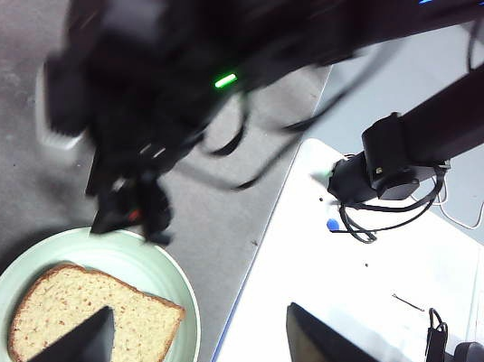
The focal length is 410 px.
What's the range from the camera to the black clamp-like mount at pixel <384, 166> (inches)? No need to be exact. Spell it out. Eighteen inches
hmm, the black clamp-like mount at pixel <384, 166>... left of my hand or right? Right
